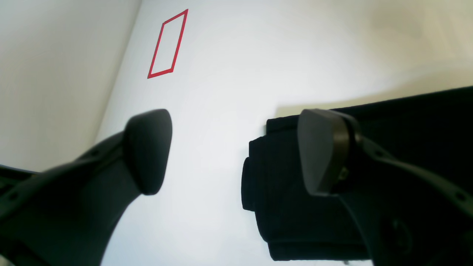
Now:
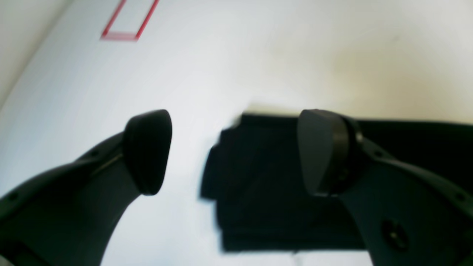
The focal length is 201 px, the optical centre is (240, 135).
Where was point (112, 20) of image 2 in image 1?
[153, 59]
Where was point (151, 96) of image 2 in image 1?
[191, 119]
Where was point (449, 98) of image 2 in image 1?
out of view
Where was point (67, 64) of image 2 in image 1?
[130, 106]
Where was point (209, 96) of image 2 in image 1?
[238, 108]
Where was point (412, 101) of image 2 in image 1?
out of view
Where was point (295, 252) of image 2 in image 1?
[346, 260]
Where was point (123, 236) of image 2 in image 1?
[189, 246]
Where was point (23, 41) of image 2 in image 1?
[100, 96]
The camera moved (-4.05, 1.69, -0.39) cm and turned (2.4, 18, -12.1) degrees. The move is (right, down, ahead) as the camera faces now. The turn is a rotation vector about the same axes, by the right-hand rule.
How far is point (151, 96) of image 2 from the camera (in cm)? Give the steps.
Match in image 1: (191, 119)
Lens distortion: small
Corrected for the turn = (191, 119) rotated by (-2.4, -18, 12.1) degrees = (121, 107)
Parallax in x = 121 - 151 = -30 px
Pixels from centre = 121 - 240 = -119 px
Depth = (focal length * move right - pixels from centre * move ahead) / parallax = (201 * (-4.05) - (-119) * (-0.39)) / (-30) = (-814.05 - 46.41) / (-30) = -860.46 / (-30) = 28.7 cm
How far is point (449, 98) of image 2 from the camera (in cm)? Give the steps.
Match in image 1: out of view, so can't triangulate
Depth ~ 20.9 cm
